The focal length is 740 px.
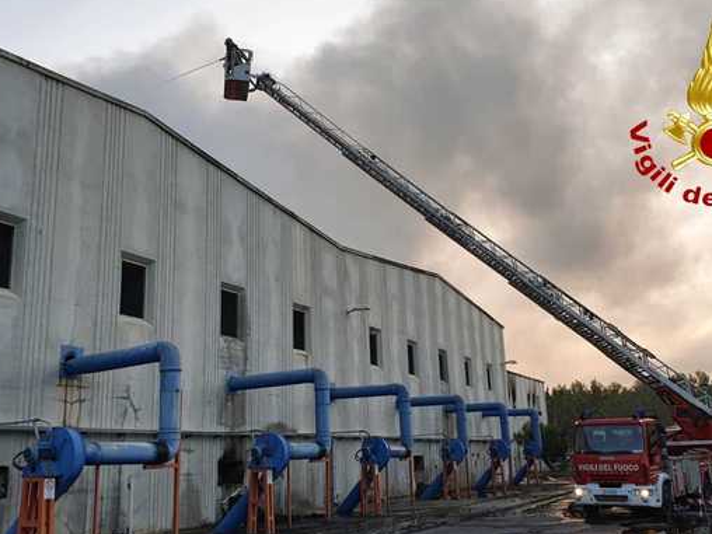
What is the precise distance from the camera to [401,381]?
1295 inches

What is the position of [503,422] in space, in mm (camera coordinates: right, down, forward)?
(7037, 7403, 35325)

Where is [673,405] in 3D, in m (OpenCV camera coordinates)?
(13.54, 5.92, 31.67)

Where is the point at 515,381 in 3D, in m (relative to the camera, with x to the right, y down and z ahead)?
(10.83, 7.82, 50.51)

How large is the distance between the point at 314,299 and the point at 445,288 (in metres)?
13.8

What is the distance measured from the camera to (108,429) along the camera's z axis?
56.1ft

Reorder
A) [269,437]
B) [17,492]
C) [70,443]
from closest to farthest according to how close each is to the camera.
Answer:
[70,443], [17,492], [269,437]

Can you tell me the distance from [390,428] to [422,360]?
528 cm

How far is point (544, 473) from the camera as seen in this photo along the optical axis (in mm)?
52150

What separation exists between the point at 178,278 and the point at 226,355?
2.93 metres

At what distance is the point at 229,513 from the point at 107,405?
4072 mm

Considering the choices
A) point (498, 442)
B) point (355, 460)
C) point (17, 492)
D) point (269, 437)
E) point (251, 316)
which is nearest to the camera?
point (17, 492)

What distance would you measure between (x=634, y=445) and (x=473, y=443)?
18.8 meters

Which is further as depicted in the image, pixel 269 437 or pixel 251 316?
pixel 251 316

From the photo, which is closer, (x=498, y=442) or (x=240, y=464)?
(x=240, y=464)

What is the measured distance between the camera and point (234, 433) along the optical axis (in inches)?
836

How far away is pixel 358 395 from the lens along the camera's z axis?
24852mm

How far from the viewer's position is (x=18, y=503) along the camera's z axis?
1495 cm

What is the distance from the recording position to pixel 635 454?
20.1 meters

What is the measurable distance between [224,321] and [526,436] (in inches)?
1114

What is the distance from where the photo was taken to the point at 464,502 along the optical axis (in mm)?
28329

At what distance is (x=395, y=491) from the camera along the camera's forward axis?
1193 inches
